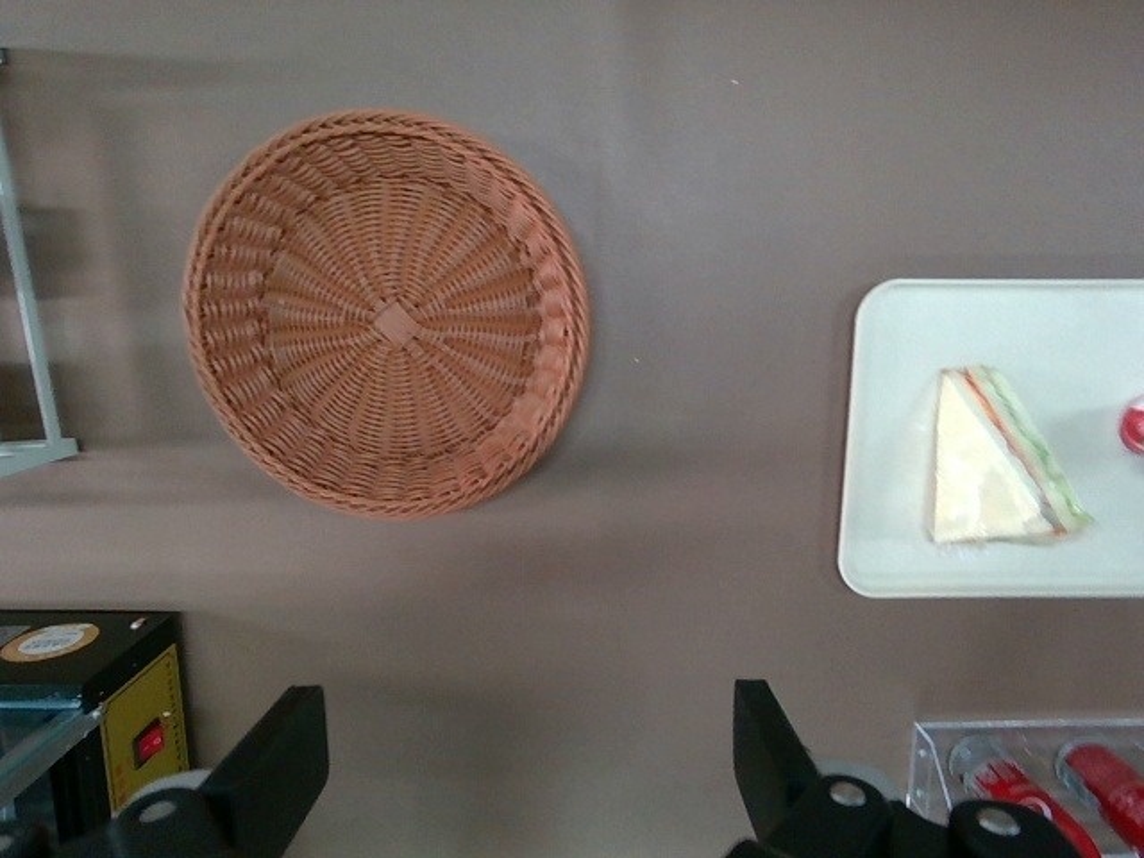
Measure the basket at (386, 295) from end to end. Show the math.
True span ≈ 28.9 cm
Edge pixels: (386, 111), (386, 517)
Span in pixels = 517 - 111 = 406 px
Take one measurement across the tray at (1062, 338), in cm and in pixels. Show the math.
True span ≈ 26.7 cm
Edge pixels: (991, 281), (991, 596)
Span in pixels = 596 - 281 = 315 px
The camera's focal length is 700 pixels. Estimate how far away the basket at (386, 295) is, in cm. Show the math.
Distance from the camera = focal length · true span / span in pixels = 700 · 28.9 / 406 = 49.8 cm
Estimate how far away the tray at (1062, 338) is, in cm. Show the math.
Distance from the camera = focal length · true span / span in pixels = 700 · 26.7 / 315 = 59.3 cm
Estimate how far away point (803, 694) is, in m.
0.615
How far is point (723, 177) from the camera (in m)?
0.535
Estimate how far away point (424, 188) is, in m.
0.524
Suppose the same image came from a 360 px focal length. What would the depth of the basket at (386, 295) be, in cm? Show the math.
Distance from the camera = focal length · true span / span in pixels = 360 · 28.9 / 406 = 25.6 cm
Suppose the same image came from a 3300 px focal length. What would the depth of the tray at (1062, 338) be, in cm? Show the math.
Distance from the camera = focal length · true span / span in pixels = 3300 · 26.7 / 315 = 279.7 cm
